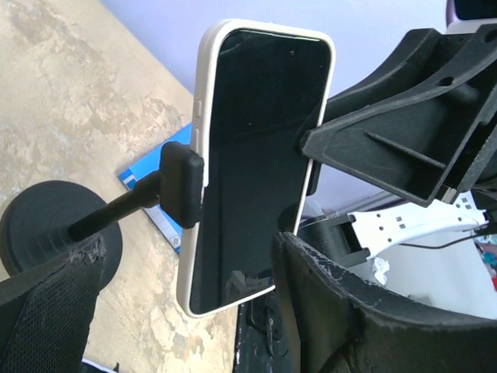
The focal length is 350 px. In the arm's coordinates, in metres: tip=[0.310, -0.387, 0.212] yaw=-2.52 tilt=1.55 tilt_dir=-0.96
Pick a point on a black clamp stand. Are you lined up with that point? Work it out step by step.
Black clamp stand: pixel (56, 214)
Where the gripper would land, going straight down: (13, 341)
Error right in the image ≈ -0.006 m, after correcting for the viewing angle (in raw pixels, the point is right of the landing spot)
Error up in the image ≈ 0.103 m
Image right, in the arm's axes = (cos(yaw), sin(yaw)) = (cos(-2.52), sin(-2.52)) = (-0.813, -0.582)
Image up, in the arm's axes = (-sin(yaw), cos(yaw)) = (0.582, -0.813)
Move = error right × image right + error up × image up = -0.006 × (-0.813, -0.582) + 0.103 × (0.582, -0.813) = (0.065, -0.080) m
Goal = tip + move = (0.310, -0.387) + (0.065, -0.080) = (0.375, -0.467) m
Length of the move = √(0.065² + (-0.080)²) = 0.103 m
Lined up (within 0.02 m)? 0.103 ≥ 0.02, so no
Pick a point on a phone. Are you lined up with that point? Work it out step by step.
Phone: pixel (266, 61)
Where the gripper would land, going straight down: (13, 341)
Error right in the image ≈ -0.014 m, after correcting for the viewing angle (in raw pixels, the point is right of the landing spot)
Error up in the image ≈ 0.057 m
Image right, in the arm's axes = (cos(yaw), sin(yaw)) = (cos(-2.52), sin(-2.52)) = (-0.813, -0.582)
Image up, in the arm's axes = (-sin(yaw), cos(yaw)) = (0.582, -0.813)
Move = error right × image right + error up × image up = -0.014 × (-0.813, -0.582) + 0.057 × (0.582, -0.813) = (0.045, -0.038) m
Goal = tip + move = (0.310, -0.387) + (0.045, -0.038) = (0.355, -0.425) m
Length of the move = √(0.045² + (-0.038)²) = 0.059 m
Lined up (within 0.02 m)? 0.059 ≥ 0.02, so no
